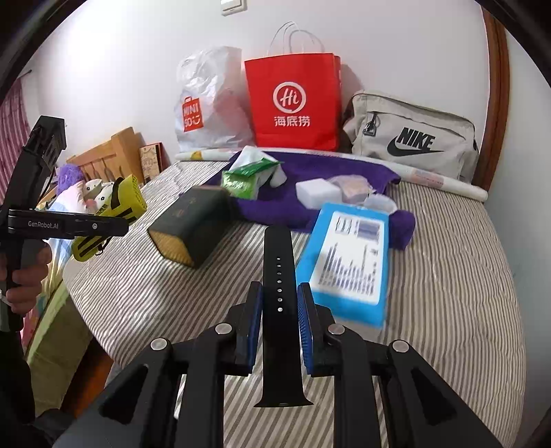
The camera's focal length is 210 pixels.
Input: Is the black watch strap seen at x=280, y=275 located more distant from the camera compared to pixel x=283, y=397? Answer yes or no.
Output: Yes.
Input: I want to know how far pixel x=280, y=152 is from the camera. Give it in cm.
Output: 47.0
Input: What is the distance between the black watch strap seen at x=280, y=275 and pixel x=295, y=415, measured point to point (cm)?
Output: 14.2
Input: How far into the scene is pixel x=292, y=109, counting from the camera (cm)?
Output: 46.9
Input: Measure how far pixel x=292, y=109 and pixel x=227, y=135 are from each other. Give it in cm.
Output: 19.5
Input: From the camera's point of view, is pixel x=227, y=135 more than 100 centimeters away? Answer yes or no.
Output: No.
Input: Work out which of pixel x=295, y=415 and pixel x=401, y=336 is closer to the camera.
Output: pixel x=295, y=415
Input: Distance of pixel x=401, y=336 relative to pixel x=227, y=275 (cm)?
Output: 22.7
